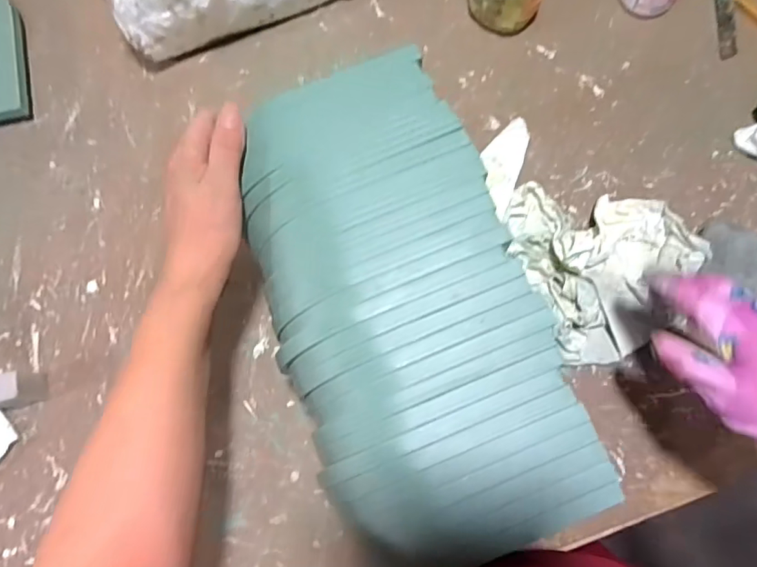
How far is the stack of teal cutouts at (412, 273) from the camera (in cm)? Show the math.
Endpoints: (313, 81), (502, 555)
Actual size ≈ 33.4 cm
Size in the image = √((502 − 313)² + (555 − 81)²) = 510 px
Focal length ≈ 510 px
Distance from the camera = focal length × actual size / size in the image = 510 × 33.4 / 510 = 33.4 cm
